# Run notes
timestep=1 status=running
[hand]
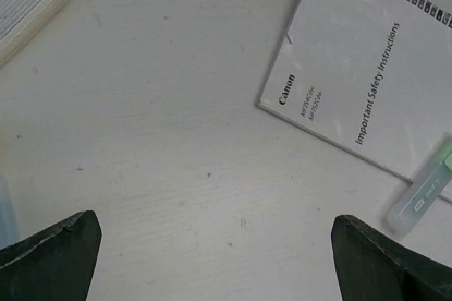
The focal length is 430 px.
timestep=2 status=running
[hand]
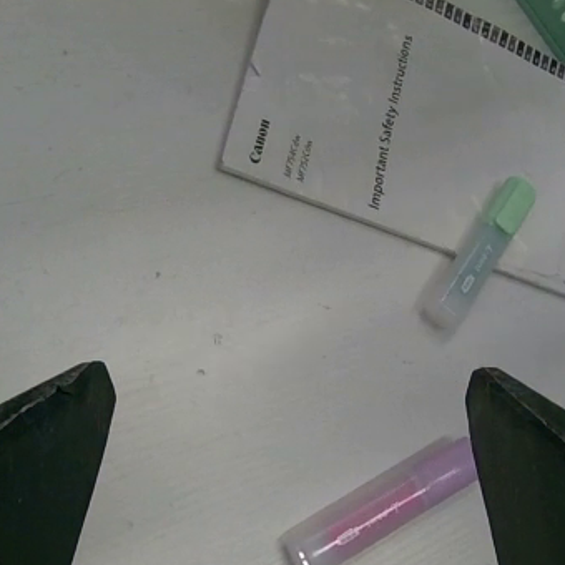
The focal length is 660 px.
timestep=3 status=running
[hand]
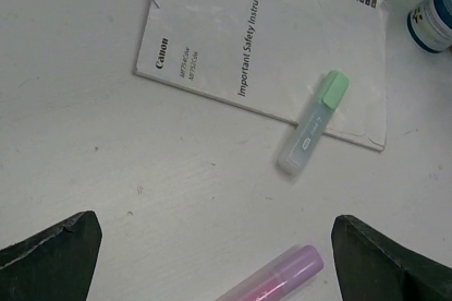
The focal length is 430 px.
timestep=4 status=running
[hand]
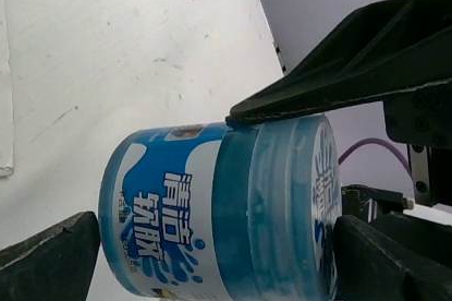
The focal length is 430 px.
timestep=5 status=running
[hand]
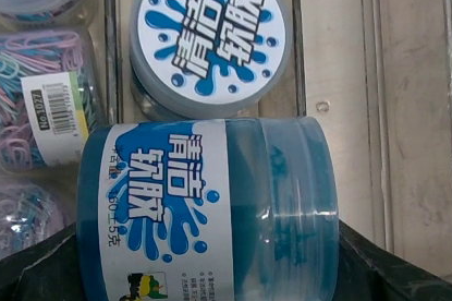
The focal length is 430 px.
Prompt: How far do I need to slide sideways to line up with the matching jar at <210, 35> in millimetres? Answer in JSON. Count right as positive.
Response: {"right_mm": -2}

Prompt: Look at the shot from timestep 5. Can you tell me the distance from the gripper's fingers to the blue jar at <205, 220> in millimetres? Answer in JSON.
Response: {"value_mm": 43}

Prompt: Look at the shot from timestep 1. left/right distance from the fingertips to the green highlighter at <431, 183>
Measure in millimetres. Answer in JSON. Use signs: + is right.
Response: {"right_mm": 179}

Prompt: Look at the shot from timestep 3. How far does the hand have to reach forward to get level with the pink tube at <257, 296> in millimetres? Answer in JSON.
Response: {"value_mm": 53}

